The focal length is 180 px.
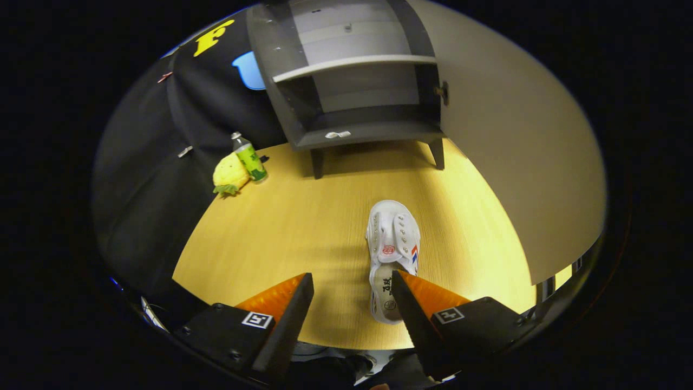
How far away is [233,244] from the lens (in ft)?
1.04

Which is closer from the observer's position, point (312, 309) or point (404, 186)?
point (312, 309)

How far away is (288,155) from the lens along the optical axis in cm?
56.6

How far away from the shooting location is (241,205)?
413 mm

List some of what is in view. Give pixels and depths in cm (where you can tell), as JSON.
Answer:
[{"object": "small green-labelled bottle", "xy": [249, 157], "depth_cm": 40.4}, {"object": "grey shoe cabinet", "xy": [352, 81], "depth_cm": 40.2}, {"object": "yellow plush toy", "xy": [230, 174], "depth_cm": 42.4}, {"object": "white canvas shoe", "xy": [391, 249]}, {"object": "wooden tabletop", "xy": [303, 216], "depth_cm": 34.2}]

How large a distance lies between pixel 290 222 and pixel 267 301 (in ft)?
0.86

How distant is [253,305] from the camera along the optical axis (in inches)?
3.08

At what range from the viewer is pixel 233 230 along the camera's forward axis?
34.8 cm

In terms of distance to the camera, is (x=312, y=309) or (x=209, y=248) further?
(x=209, y=248)

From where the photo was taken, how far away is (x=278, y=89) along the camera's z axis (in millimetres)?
259

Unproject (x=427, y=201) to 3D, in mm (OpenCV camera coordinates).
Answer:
(146, -2, 315)

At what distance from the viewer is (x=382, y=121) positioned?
35.5cm

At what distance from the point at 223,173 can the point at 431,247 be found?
557 millimetres

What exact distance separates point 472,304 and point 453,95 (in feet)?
0.95

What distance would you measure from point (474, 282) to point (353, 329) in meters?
0.18

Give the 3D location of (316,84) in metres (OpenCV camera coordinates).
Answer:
(-0.104, -0.401, 0.411)

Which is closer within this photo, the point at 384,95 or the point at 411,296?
the point at 411,296

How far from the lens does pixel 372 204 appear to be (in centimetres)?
33.5
